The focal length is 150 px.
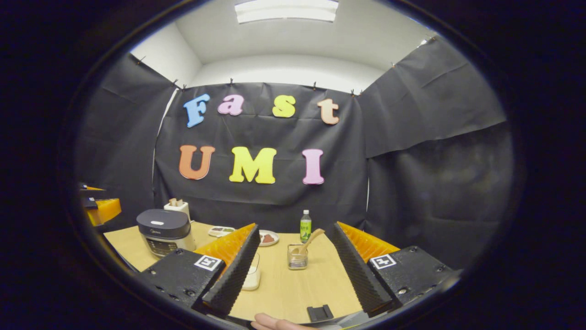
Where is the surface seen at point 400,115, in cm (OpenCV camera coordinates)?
(73.9, -41.6, 74.8)

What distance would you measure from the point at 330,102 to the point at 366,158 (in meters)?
0.684

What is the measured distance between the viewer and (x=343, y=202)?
1063 millimetres

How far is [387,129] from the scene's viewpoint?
882mm

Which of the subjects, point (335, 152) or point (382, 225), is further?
point (335, 152)

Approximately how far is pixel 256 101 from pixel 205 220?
1.181 metres

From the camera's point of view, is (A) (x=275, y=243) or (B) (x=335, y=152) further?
(B) (x=335, y=152)

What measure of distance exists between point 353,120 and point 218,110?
3.962 feet

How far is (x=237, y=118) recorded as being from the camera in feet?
3.612

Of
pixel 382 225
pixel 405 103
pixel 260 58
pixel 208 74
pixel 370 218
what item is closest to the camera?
pixel 405 103

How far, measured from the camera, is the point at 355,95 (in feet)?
4.236

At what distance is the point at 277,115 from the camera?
1.173m

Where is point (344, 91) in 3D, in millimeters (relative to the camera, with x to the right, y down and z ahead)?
(551, -933, 1312)

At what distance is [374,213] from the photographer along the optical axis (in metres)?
0.954

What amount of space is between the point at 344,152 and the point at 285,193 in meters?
0.598

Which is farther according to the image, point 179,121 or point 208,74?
point 208,74

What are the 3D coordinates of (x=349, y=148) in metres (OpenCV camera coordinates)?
(0.467, -0.191, 1.158)

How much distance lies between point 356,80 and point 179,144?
79.12 inches

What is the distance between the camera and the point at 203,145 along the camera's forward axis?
3.187 feet

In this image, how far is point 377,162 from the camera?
3.270ft

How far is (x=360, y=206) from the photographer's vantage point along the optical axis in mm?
1053

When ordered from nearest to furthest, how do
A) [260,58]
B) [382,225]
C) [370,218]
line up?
[382,225] < [370,218] < [260,58]

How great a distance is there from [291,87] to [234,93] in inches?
21.72
